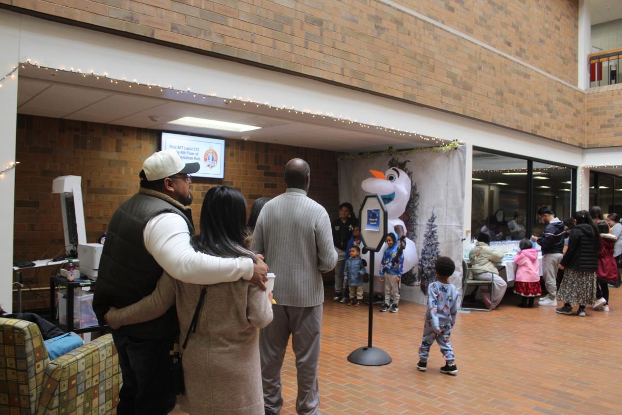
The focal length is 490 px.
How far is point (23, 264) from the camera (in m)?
5.074
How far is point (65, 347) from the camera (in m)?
3.100
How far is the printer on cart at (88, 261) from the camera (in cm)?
444.5
